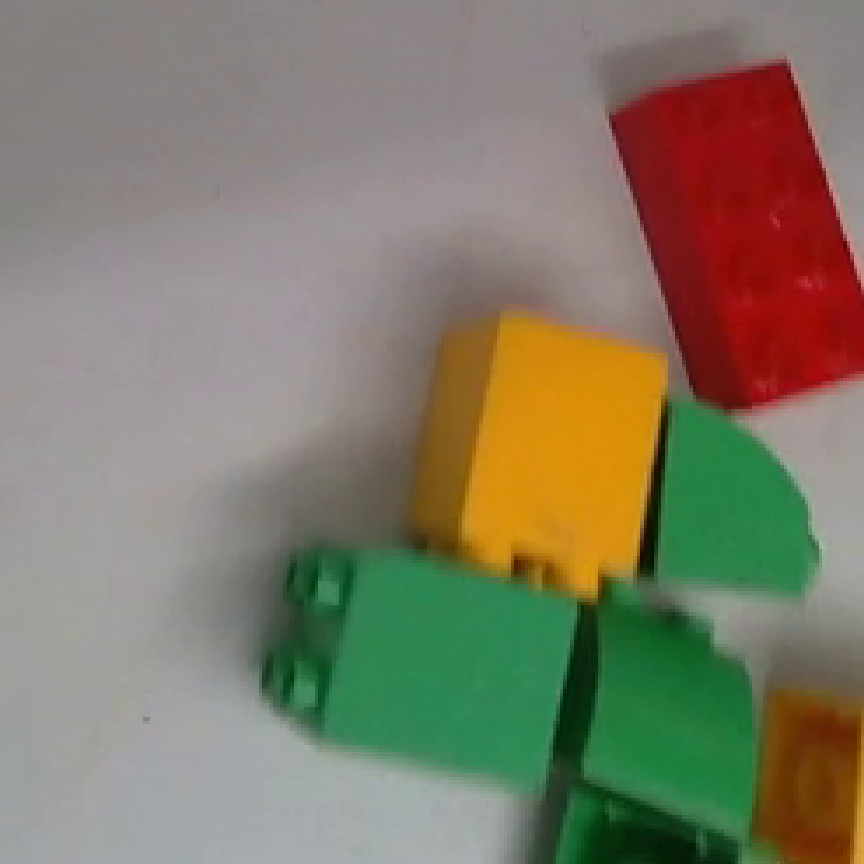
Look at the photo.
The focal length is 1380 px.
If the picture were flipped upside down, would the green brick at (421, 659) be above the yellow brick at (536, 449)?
yes

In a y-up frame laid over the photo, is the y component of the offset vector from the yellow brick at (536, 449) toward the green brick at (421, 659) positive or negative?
negative

